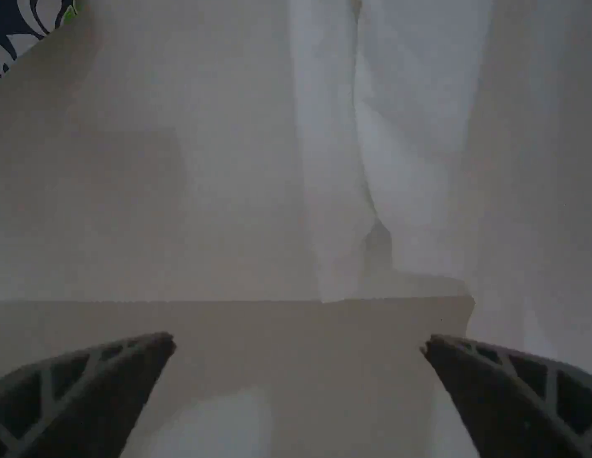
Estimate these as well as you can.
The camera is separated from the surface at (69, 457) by 6.9 centimetres.
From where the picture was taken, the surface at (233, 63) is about 43.9 centimetres away.
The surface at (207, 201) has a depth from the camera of 53.0 centimetres.
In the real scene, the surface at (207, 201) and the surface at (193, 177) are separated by 3.7 centimetres, point to point.
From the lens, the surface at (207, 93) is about 45.9 centimetres away.
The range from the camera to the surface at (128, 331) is 57.2 centimetres.
